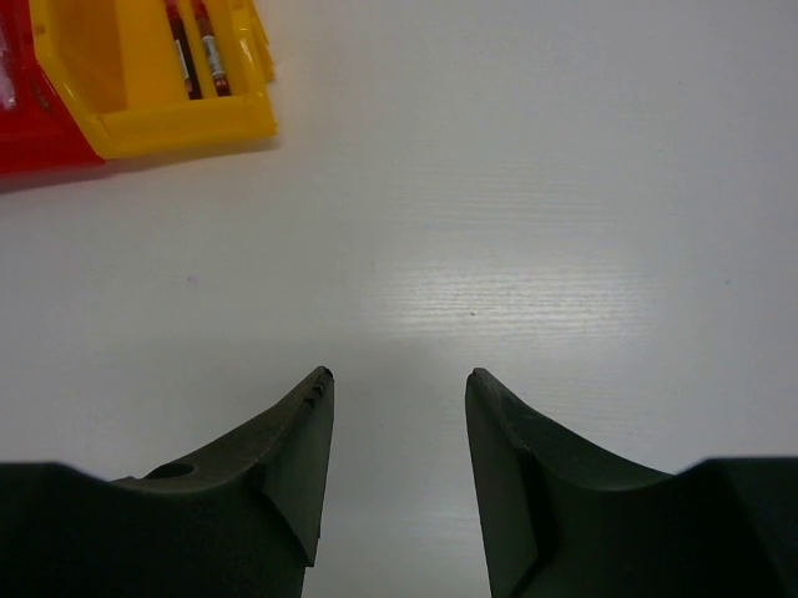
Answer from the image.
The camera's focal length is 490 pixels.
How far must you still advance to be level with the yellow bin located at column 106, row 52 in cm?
26.1
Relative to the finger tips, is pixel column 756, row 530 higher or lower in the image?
lower
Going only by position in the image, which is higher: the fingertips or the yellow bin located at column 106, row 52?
the yellow bin located at column 106, row 52
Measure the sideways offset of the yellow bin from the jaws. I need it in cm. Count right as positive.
-19.6
